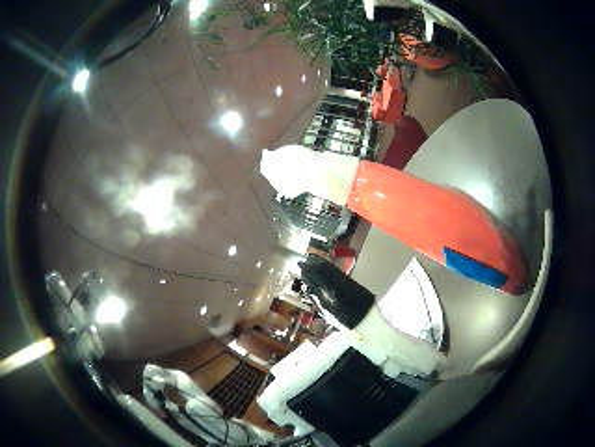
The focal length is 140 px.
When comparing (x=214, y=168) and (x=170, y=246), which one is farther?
(x=214, y=168)

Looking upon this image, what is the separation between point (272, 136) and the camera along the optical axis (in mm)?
3580

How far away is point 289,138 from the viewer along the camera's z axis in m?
4.355

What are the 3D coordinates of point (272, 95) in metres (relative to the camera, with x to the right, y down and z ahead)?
(-0.590, -3.184, 2.876)

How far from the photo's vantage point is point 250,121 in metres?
2.666

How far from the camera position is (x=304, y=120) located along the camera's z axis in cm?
478.9

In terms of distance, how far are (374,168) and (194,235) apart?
2.994 meters

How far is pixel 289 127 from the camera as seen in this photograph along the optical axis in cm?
412.2

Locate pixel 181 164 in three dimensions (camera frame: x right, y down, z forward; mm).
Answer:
(-1745, -841, 1708)

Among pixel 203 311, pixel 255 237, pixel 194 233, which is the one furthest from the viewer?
pixel 255 237

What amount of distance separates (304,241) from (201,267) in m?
4.477

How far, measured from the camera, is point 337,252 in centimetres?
209.1

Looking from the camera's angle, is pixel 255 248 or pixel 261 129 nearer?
pixel 261 129

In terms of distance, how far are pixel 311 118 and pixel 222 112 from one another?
447.3 centimetres

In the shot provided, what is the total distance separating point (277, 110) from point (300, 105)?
1.505 meters

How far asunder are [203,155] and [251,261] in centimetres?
350.9

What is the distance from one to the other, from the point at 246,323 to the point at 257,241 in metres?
3.755

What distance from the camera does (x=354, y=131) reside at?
532.1 cm

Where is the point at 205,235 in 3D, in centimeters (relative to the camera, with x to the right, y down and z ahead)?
(-181.7, 32.0, 257.0)

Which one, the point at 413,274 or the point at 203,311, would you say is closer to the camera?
the point at 413,274

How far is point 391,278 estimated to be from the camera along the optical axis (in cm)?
33.4

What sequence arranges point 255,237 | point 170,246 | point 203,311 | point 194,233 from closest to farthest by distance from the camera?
1. point 170,246
2. point 194,233
3. point 203,311
4. point 255,237

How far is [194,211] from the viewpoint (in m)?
2.198
